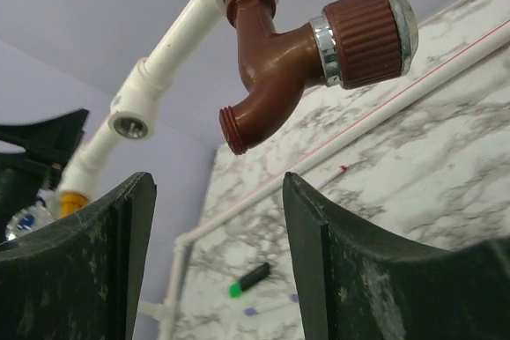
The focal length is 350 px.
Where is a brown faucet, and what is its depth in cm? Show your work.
Pixel: (279, 63)
Edges: (239, 65), (402, 74)
Apparent span = sqrt((402 - 239)**2 + (74 - 65)**2) = 163 px
True span ~ 6.3 cm
Distance = focal length * true span / apparent span = 350 * 6.3 / 163 = 13.5 cm
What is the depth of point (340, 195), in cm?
56.9
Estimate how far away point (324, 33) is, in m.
0.129
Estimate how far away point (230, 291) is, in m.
0.664
